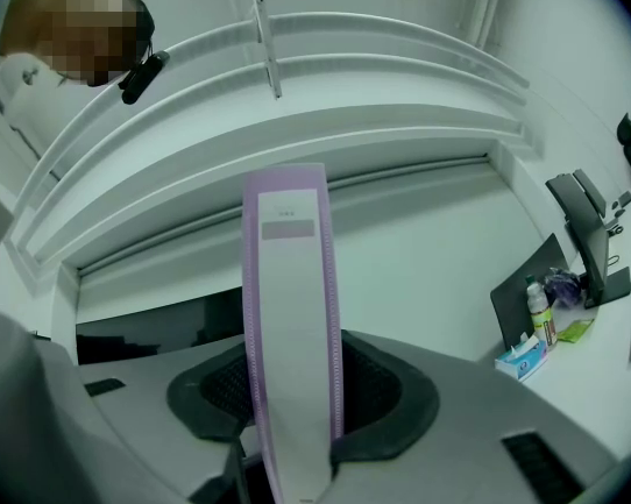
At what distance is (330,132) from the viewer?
0.85 meters

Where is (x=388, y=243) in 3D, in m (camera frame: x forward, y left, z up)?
(0.781, -0.335, 0.036)

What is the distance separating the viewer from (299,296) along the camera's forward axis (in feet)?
0.26

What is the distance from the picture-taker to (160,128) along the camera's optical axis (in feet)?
1.76

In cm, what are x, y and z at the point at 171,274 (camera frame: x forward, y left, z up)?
(74.4, 74.0, -12.2)

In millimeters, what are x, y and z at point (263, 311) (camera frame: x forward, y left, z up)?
(77, 24, -28)

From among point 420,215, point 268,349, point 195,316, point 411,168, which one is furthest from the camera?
point 411,168

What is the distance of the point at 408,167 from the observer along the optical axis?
3.109ft

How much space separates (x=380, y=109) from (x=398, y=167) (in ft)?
1.15

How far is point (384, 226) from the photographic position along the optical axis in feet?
2.68

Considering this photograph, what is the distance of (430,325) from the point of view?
63.5 centimetres

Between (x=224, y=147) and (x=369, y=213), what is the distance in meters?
0.81

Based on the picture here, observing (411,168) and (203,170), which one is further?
(411,168)

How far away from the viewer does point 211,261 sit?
0.77m

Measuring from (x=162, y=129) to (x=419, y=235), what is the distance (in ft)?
4.43

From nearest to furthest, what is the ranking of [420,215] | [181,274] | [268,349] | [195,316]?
[268,349]
[195,316]
[181,274]
[420,215]

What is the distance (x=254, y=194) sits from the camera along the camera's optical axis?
0.08m

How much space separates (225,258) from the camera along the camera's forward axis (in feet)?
2.54

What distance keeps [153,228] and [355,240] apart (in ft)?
3.63

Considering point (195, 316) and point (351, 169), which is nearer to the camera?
point (195, 316)

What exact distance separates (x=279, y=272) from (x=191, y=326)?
29.3 centimetres

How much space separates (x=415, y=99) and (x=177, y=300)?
5.816 ft

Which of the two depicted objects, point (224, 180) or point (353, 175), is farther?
point (353, 175)
